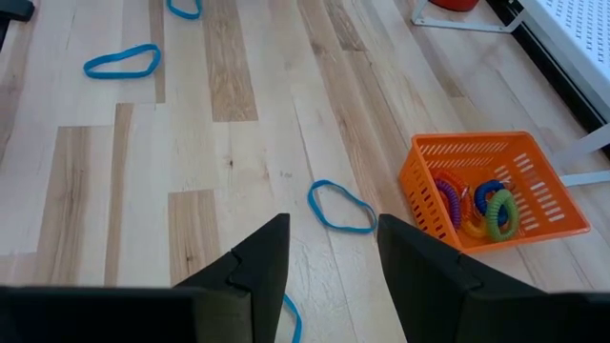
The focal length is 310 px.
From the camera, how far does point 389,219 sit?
0.320 ft

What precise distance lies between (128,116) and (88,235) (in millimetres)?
116

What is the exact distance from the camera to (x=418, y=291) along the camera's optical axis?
0.075 m

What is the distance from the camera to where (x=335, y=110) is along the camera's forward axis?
360 mm

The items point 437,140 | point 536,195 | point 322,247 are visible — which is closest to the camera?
point 322,247

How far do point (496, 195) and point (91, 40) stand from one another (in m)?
0.445

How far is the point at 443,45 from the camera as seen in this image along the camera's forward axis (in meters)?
0.485

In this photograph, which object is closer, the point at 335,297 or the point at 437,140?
the point at 335,297

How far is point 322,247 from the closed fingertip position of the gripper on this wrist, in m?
0.171

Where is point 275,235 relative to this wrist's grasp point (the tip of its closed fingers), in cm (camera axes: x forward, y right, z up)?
(-2.3, -1.9, 0.1)

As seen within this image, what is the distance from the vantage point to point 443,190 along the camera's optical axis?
12.22 inches

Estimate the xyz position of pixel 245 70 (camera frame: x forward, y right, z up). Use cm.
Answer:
(35.5, -6.9, 11.8)

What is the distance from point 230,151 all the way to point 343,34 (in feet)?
0.837

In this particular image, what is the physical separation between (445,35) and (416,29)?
0.052 m

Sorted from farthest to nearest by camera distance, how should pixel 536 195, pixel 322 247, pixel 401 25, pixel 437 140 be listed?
pixel 401 25
pixel 536 195
pixel 437 140
pixel 322 247

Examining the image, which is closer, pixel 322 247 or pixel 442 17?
pixel 322 247

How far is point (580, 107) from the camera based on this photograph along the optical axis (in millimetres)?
473

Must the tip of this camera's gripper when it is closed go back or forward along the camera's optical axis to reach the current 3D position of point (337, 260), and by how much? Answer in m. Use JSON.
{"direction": "forward", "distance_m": 0.162}

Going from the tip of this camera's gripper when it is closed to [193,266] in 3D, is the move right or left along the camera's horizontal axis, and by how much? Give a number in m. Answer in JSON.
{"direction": "left", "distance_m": 0.097}

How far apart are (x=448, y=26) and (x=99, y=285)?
0.587 meters

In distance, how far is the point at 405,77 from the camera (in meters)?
0.421

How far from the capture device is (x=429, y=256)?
71 millimetres

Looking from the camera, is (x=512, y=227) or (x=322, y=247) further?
(x=512, y=227)

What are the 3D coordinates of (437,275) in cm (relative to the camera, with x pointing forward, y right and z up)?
(6.6, 2.8, -2.2)

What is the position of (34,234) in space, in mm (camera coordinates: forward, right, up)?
(224, -198, -44)

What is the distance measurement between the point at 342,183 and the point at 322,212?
0.041m

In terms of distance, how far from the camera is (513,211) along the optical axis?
0.309 meters
